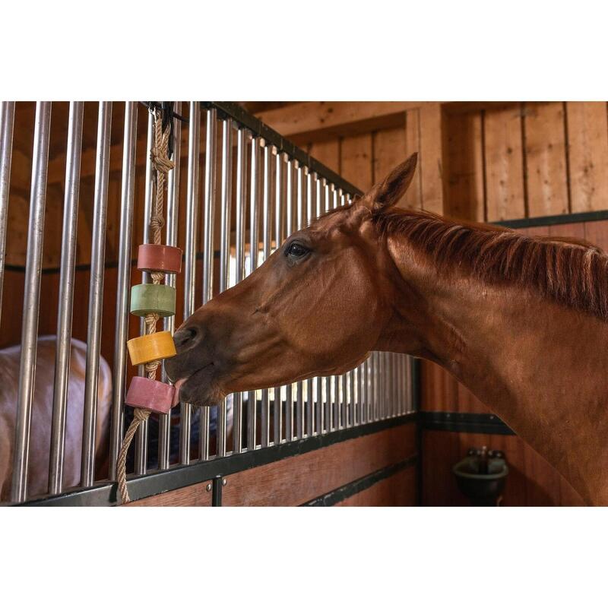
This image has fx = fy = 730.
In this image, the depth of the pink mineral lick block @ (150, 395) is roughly 1.6 m.
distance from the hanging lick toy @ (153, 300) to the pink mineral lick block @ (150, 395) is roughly 0.2 m
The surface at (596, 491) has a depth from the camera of 1.6 m.
